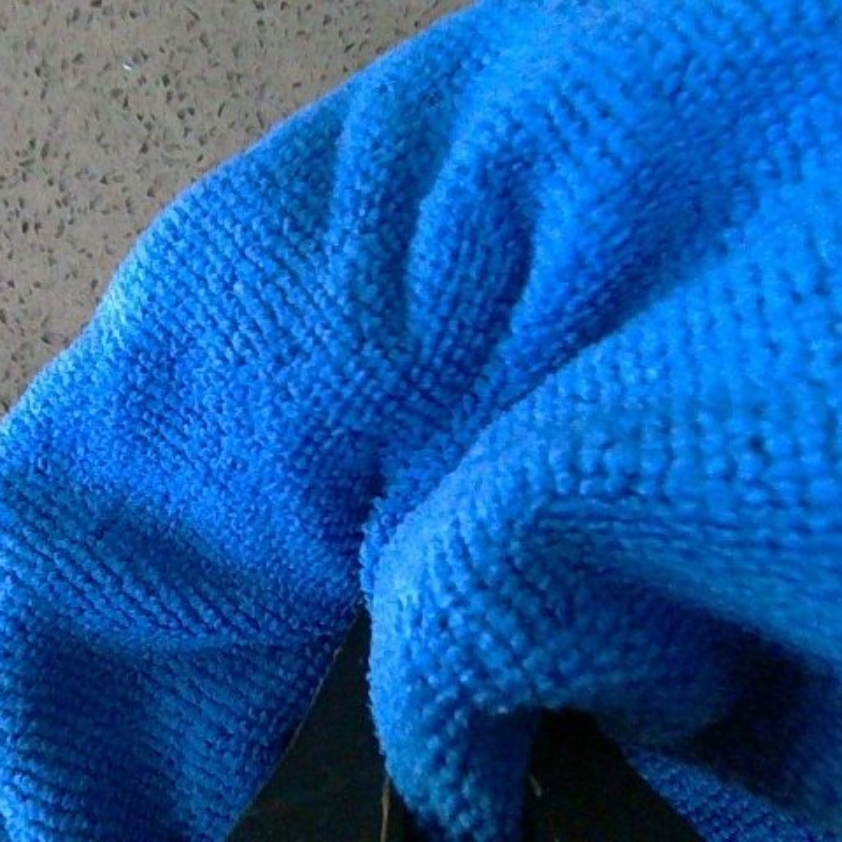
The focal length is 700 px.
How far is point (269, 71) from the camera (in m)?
0.134
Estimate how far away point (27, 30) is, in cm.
14.4
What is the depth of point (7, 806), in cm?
8.1
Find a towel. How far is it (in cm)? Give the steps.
Pixel: (513, 360)
Edge pixels: (395, 51), (395, 784)
Size in the image = 784 − 51 = 733 px
Real size ≈ 7.6 cm
Depth = focal length × real size / size in the image = 700 × 7.6 / 733 = 7.3 cm
